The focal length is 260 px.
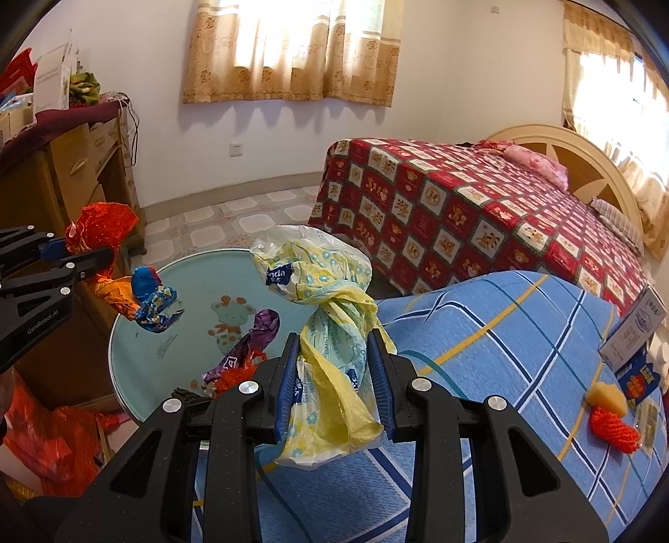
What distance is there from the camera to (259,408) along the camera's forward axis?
0.07 metres

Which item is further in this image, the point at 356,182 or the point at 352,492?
the point at 356,182

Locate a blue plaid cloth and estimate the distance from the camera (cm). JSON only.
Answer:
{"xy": [522, 334], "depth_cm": 21.1}

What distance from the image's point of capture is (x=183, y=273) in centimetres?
26.2

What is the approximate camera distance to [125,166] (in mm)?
856

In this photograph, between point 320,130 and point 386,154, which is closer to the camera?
point 386,154

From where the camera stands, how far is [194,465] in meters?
0.05

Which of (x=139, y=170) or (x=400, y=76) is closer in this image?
(x=139, y=170)

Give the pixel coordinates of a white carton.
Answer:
[635, 330]

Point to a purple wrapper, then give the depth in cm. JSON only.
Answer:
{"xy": [251, 342], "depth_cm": 29.5}

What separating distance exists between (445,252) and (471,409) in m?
0.69

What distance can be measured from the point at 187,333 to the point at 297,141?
1.66 meters

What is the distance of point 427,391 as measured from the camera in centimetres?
6.8

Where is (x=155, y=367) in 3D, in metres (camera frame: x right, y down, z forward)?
(-0.203, 0.108, 0.234)

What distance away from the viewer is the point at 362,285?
0.464 ft

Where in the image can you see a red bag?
[45,447]

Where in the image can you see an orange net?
(614, 430)

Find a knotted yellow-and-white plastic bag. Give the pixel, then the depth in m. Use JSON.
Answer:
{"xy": [323, 317], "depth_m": 0.118}

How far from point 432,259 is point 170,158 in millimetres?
1469

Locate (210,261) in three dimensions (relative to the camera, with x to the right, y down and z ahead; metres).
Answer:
(-0.138, -0.015, 0.274)

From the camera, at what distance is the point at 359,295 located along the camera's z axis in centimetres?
12.1

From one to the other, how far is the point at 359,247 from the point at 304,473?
3.104ft

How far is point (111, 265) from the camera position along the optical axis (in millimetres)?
148
